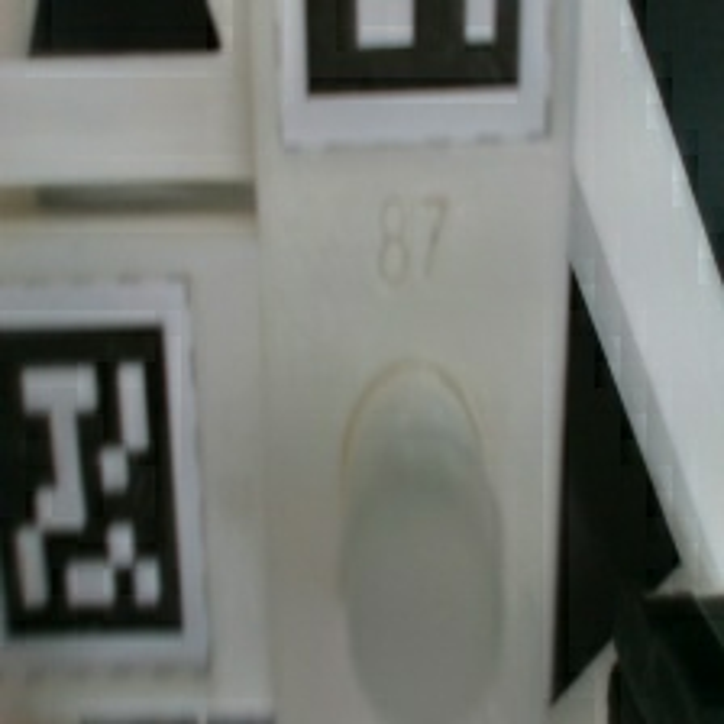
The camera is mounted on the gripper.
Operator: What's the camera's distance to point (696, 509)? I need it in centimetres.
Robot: approx. 13.1 cm
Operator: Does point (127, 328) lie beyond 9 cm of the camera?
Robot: no
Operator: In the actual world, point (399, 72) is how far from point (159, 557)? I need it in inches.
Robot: approx. 1.5 in
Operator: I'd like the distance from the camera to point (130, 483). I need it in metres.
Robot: approx. 0.055 m
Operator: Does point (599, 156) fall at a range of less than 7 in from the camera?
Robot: yes
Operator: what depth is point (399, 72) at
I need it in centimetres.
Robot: approx. 4.8 cm
